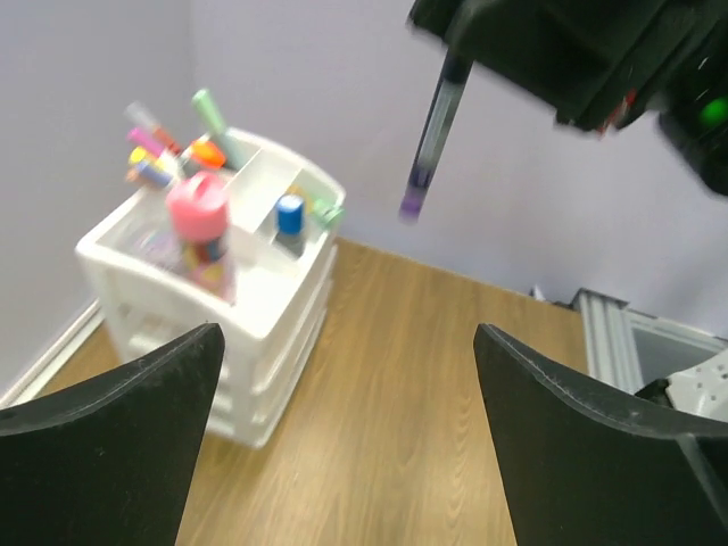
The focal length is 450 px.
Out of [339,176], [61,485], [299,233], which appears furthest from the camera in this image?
[339,176]

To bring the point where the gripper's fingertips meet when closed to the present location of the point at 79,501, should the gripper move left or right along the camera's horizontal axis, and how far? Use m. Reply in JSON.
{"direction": "left", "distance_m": 0.043}

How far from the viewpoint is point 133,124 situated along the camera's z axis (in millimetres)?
613

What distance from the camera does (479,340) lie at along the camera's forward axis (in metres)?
0.149

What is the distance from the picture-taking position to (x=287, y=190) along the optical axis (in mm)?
488

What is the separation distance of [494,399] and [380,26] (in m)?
0.613

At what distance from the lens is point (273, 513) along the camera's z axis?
490 mm

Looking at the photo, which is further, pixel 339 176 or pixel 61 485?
pixel 339 176

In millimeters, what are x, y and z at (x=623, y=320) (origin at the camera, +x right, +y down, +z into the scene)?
(465, 75, 800)

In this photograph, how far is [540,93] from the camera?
0.167 meters

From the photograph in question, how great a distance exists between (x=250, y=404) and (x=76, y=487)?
15.79 inches

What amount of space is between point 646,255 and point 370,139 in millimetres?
505

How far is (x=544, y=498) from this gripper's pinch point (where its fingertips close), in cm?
7.6

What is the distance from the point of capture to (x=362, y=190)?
2.613 ft

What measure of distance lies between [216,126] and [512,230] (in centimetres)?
51.7

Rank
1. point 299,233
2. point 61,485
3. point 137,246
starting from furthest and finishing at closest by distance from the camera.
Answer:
1. point 299,233
2. point 137,246
3. point 61,485

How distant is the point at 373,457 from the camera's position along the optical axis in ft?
1.814

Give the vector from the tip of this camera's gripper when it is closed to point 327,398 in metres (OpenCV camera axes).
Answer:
(-0.047, 0.142, 0.447)

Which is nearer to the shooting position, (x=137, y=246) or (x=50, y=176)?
(x=137, y=246)

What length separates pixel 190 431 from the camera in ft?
0.401

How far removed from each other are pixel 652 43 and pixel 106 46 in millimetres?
583

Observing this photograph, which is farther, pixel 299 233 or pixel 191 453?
pixel 299 233

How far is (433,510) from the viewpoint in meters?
0.522

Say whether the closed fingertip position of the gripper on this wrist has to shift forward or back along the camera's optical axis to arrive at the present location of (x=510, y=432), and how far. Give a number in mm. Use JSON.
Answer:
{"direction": "back", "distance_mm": 34}

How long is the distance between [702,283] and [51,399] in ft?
3.048

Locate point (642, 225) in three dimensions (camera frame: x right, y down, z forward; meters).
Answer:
(0.445, -0.085, 0.714)

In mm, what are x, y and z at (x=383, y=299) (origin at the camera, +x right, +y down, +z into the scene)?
(28, 35, 735)
